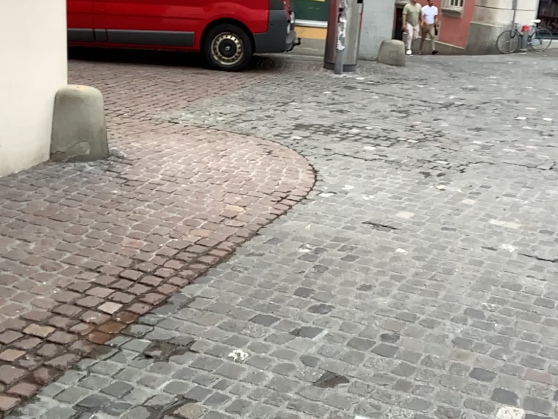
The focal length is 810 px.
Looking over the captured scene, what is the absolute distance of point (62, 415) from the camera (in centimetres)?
273

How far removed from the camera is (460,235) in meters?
4.53

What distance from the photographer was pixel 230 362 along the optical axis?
309 centimetres

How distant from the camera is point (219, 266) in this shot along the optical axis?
4.04m

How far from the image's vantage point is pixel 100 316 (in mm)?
3426

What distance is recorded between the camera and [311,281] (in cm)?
386

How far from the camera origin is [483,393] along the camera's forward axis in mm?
2885

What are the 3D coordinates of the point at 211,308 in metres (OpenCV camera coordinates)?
(-0.29, 0.42, 3.57)

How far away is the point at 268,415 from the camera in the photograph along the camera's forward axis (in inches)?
108

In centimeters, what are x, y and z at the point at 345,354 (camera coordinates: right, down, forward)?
(26, 56, 316)

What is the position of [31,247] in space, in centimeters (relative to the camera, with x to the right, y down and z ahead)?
(-122, 18, 411)

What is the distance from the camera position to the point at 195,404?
9.20ft
